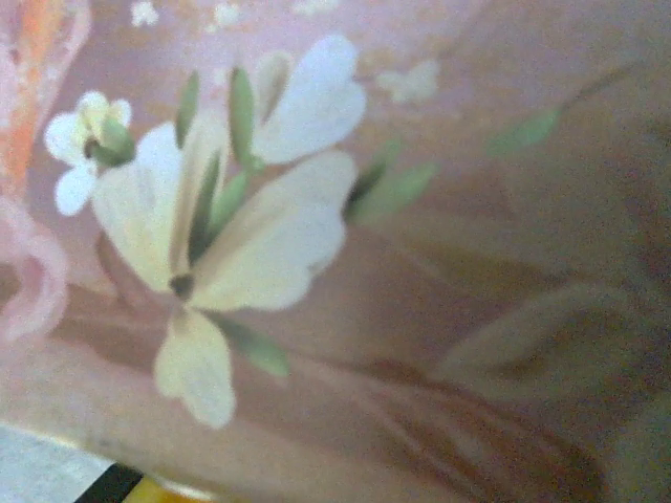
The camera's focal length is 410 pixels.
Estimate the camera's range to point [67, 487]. The depth is 186 mm.
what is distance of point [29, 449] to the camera About 194 mm.
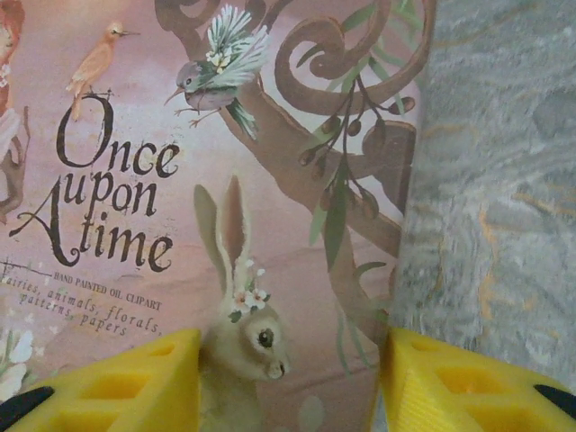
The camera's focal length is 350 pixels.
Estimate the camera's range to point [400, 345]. The depth is 80 mm.
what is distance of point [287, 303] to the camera About 86 mm.
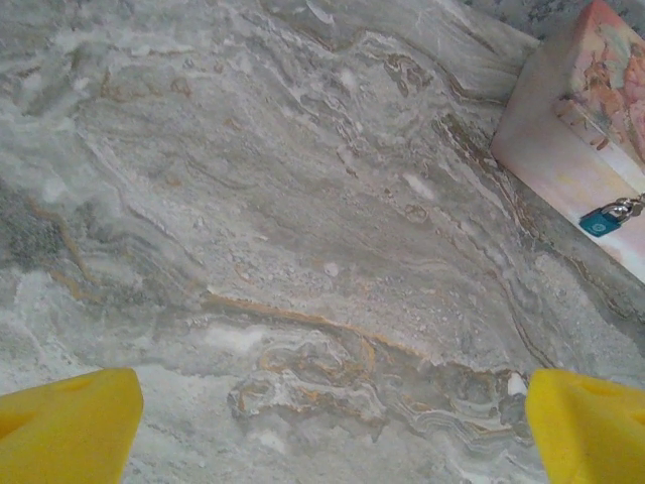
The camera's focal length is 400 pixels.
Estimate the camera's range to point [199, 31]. The depth is 298 mm.
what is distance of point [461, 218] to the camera About 345 mm.
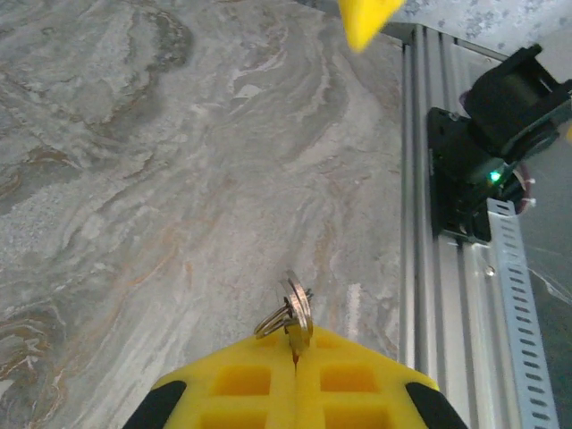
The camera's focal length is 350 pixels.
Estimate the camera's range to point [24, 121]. The depth is 332 mm.
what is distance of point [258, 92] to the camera About 428 mm.
